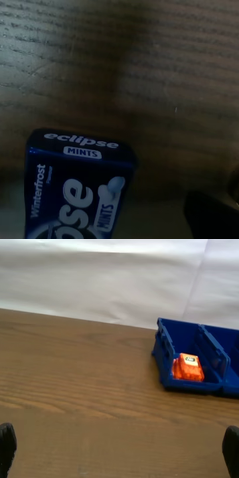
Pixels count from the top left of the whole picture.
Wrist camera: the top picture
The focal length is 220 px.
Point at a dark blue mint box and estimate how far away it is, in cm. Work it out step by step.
Pixel: (74, 194)
Opposite edges: (25, 184), (128, 184)
Apparent size = 128 - 25 = 103 px
Actual size: about 3.6 cm
Distance = focal length * actual size / apparent size = 220 * 3.6 / 103 = 7.7 cm
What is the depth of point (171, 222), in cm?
10.8
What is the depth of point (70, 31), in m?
0.083
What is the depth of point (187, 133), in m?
0.096
